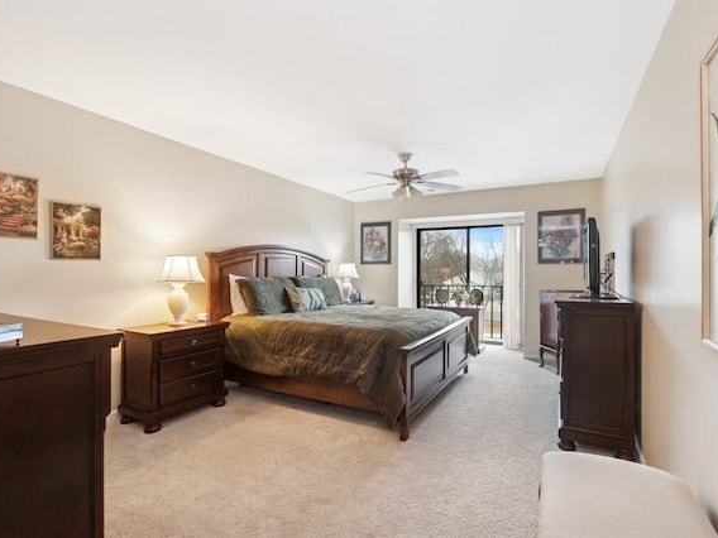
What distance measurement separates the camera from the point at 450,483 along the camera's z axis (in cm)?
221

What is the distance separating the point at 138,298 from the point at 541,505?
11.7 ft

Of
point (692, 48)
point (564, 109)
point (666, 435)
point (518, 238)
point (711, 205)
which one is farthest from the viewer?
point (518, 238)

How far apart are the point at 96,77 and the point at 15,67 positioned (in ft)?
1.55

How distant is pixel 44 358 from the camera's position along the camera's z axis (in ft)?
4.19

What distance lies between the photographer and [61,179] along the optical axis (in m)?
2.97

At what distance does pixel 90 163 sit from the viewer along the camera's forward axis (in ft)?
10.3

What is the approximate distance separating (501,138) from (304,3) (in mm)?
2410

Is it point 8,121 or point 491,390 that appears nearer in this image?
point 8,121

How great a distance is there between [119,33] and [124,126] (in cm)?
150

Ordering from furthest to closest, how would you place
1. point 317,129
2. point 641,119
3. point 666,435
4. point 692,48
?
point 317,129
point 641,119
point 666,435
point 692,48

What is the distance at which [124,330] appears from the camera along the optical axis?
10.6ft

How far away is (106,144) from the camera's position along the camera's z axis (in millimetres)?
3252

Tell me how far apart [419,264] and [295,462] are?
5213mm

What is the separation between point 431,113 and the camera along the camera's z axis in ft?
10.0

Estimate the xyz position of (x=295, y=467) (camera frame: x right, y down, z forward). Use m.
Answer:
(-0.41, 1.30, 2.40)

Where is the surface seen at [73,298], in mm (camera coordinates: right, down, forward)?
(-2304, 241, 3032)

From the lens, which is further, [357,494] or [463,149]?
[463,149]

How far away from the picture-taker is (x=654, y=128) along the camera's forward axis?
2.14 m

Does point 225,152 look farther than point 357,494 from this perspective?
Yes

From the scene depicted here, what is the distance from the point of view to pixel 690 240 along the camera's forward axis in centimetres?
149

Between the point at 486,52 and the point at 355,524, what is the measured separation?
2.74 m

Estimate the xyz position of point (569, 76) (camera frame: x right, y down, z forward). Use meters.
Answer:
(1.42, -1.30, 2.45)
